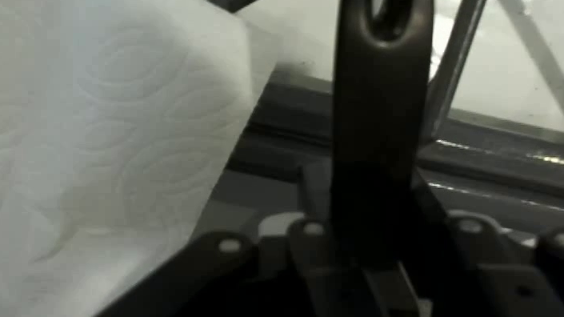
How far off is the spot at pixel (31,74) from whoever took this picture?
[A] 21.5 centimeters
[B] 10.2 centimeters
[C] 45.6 centimeters
[D] 96.7 centimeters
Answer: A
What's the camera depth reading for the spot at pixel (188,233)?
[A] 20.9 centimeters
[B] 30.5 centimeters
Answer: A
Report the depth difference of the spot at pixel (272,100) with respect to the spot at pixel (423,184).
[A] 6.9 centimeters
[B] 14.6 centimeters
[C] 21.3 centimeters
[D] 10.0 centimeters
Answer: A
Tell me the distance from the viewpoint to the spot at pixel (498,253).
[A] 12.0 centimeters
[B] 5.7 centimeters
[C] 2.7 centimeters
Answer: A
Looking at this photo, what's the depth of the spot at pixel (34,282)?
[A] 77.1 centimeters
[B] 34.7 centimeters
[C] 23.2 centimeters
[D] 51.7 centimeters
Answer: C
Quick one: depth of the spot at pixel (30,34)?
[A] 21.0 centimeters
[B] 43.3 centimeters
Answer: A
Kindly provide the distance between the spot at pixel (423,184) and the spot at pixel (31,74).
[A] 8.0 centimeters
[B] 14.9 centimeters
[C] 27.7 centimeters
Answer: B
